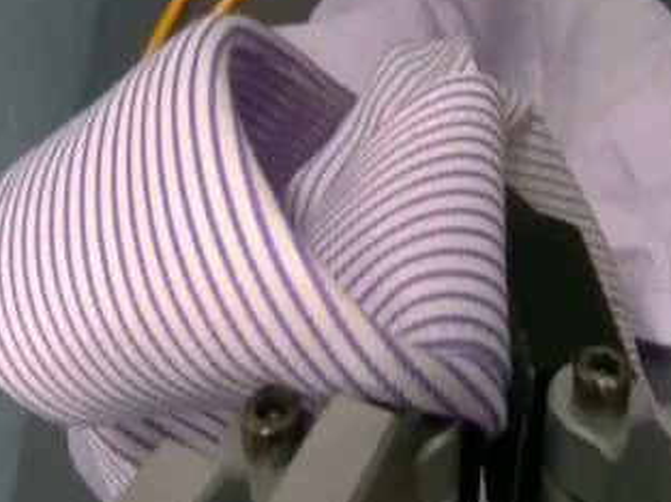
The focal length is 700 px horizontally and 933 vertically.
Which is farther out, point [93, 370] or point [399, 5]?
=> point [399, 5]
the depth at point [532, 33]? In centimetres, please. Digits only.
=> 44.6
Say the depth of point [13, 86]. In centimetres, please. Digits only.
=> 70.8
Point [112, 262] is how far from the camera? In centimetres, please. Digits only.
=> 10.4
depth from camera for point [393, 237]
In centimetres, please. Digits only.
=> 10.7
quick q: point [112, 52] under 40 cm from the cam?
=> Nope.
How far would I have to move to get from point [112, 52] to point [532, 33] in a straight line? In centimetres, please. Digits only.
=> 48.5
